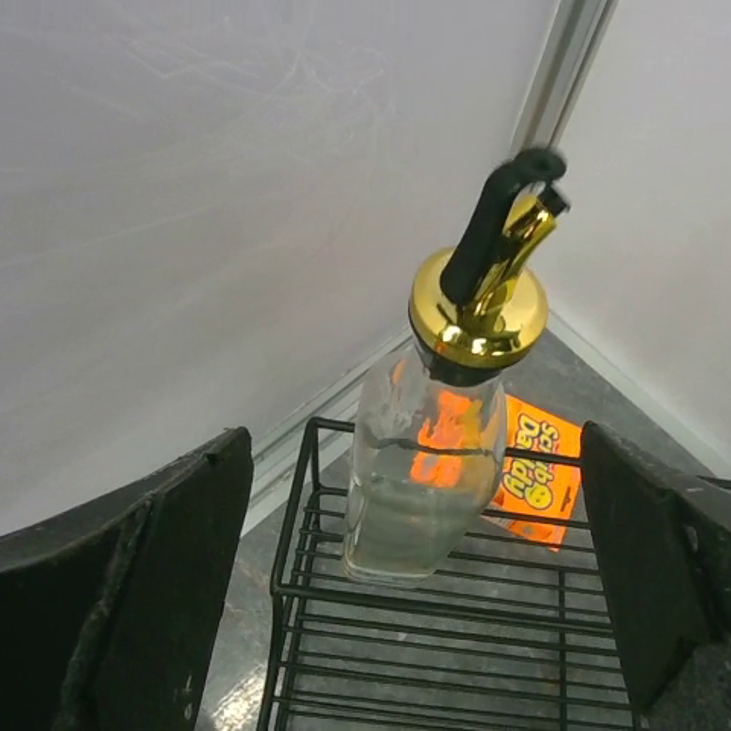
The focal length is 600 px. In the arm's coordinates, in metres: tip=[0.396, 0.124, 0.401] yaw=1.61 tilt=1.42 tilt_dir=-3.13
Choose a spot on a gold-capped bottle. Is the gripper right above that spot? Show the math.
Gold-capped bottle: pixel (430, 440)
Going straight down, the gripper lands at: (343, 642)
Gap right in the picture ≈ 0.013 m
Gap up in the picture ≈ 0.025 m
Picture right, in the arm's axes = (cos(yaw), sin(yaw)) = (cos(1.61), sin(1.61)) = (-0.039, 0.999)
Picture up, in the arm's axes = (-sin(yaw), cos(yaw)) = (-0.999, -0.039)
Move = gap right * picture right + gap up * picture up = 0.013 * (-0.039, 0.999) + 0.025 * (-0.999, -0.039) = (-0.025, 0.012) m
Target = tip + move = (0.396, 0.124) + (-0.025, 0.012) = (0.371, 0.136) m
Distance to move = sqrt((-0.025)^2 + 0.012^2) = 0.028 m
Lined up (within 0.02 m)? 0.028 >= 0.02, so no
